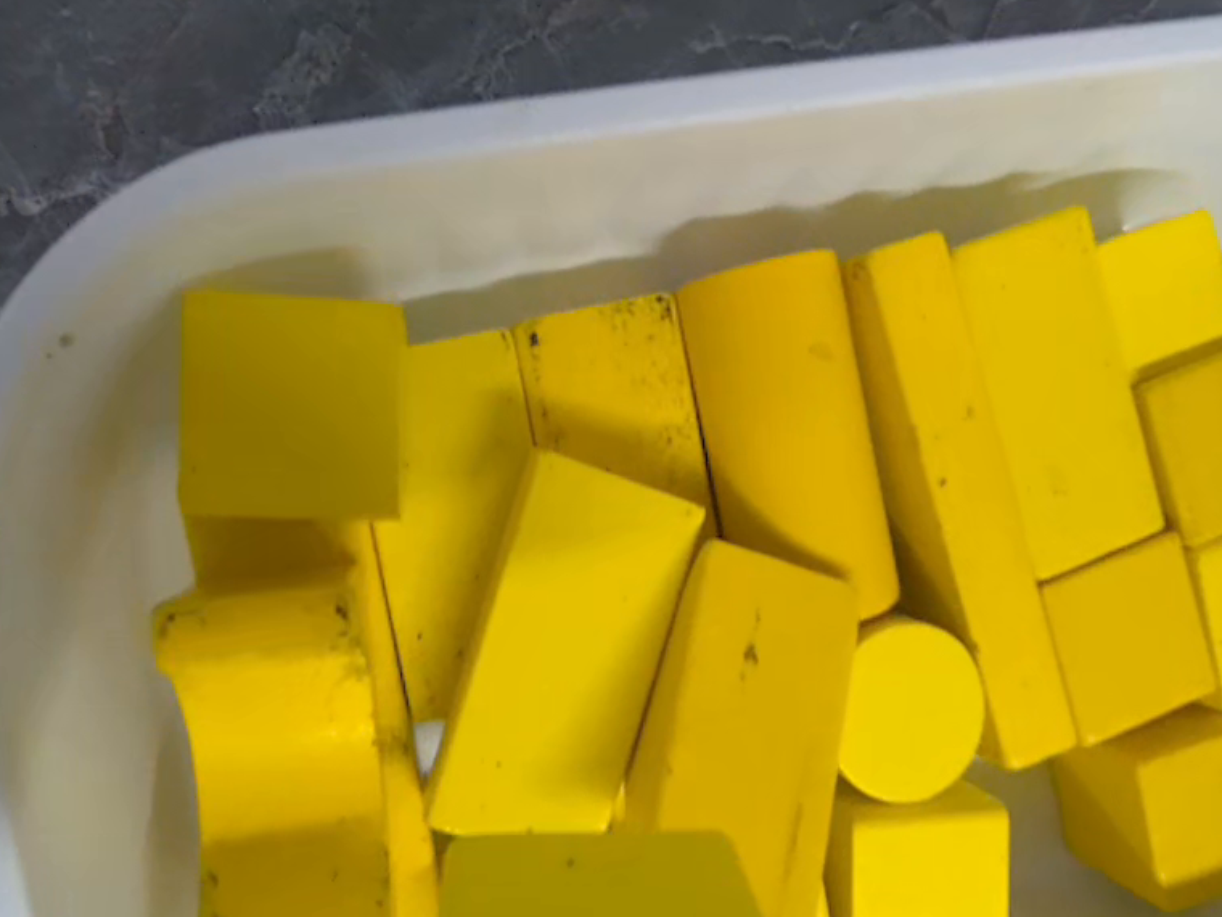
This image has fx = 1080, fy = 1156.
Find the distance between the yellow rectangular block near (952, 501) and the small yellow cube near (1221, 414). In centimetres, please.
Roughly 5.5 cm in a straight line.
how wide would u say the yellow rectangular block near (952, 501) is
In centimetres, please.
That'd be about 2.2 cm.
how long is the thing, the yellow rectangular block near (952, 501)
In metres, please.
0.089 m, roughly.
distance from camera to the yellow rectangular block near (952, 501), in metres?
0.188 m.
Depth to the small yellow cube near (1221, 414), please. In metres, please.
I'd estimate 0.196 m.
